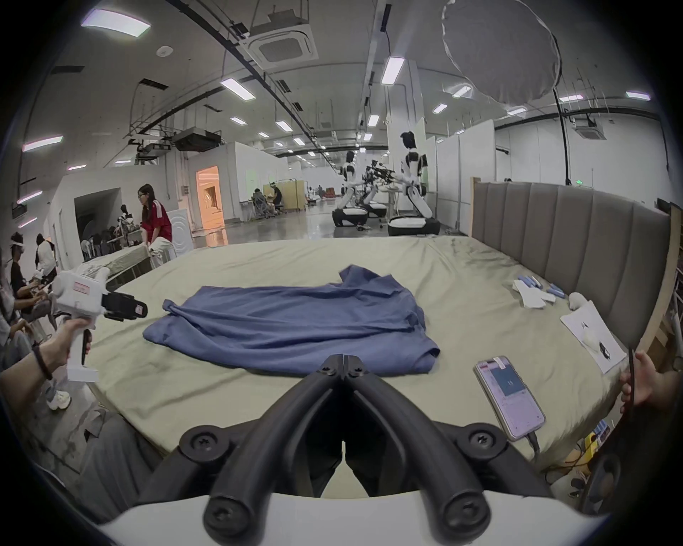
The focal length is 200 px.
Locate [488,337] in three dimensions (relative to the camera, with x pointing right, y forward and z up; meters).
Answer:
(0.292, 0.322, -0.127)

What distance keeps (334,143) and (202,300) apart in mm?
9017

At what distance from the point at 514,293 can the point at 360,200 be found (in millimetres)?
5157

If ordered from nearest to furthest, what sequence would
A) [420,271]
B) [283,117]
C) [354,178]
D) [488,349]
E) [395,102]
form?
[488,349] < [420,271] < [354,178] < [395,102] < [283,117]

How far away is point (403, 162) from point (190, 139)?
669.3cm

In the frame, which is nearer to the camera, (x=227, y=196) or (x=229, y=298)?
(x=229, y=298)

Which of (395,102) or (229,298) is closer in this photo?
(229,298)

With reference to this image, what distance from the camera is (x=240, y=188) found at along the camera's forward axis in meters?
6.477

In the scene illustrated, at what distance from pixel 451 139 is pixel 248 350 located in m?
4.139

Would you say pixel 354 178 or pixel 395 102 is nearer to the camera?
pixel 354 178

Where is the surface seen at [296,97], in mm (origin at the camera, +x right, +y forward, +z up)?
(-1798, 5949, 7051)

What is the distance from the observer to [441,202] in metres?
3.712

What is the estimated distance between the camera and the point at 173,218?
2142mm

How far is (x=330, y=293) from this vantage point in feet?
1.668

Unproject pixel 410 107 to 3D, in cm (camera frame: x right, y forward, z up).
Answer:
(212.5, 459.5, 510.1)

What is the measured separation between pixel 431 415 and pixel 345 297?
0.342 meters

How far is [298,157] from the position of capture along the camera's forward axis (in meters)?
7.407

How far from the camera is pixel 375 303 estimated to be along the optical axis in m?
0.469

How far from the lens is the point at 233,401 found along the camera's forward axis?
229 mm

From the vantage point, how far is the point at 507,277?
54.7 cm

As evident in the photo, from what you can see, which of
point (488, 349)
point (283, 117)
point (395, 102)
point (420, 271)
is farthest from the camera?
point (283, 117)

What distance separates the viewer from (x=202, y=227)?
663.3 centimetres

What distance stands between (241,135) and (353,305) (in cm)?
995.0
